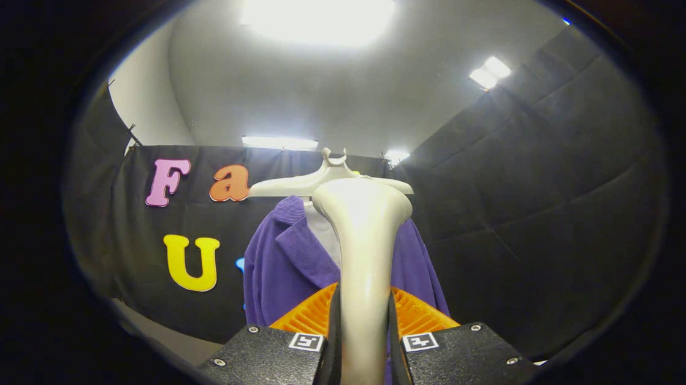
What's the straight distance from pixel x=369, y=287 over to pixel x=244, y=316 in cm? Round it. Answer in a sentence.
The direct distance between pixel x=369, y=287 and pixel x=244, y=316 works out to 87 cm.

Determine whether pixel x=297, y=319 is positioned farther from the camera than pixel x=316, y=220. Return a boolean.
False

How far into the scene is pixel x=244, y=316, counting from the camera in cm? Round it. Answer in a sentence.
The camera sees pixel x=244, y=316 at a depth of 62 cm.

Looking at this photo, what's the depth of pixel x=369, y=287 in cm? Round it. Answer in a sentence.
In camera coordinates, pixel x=369, y=287 has a depth of 11 cm.

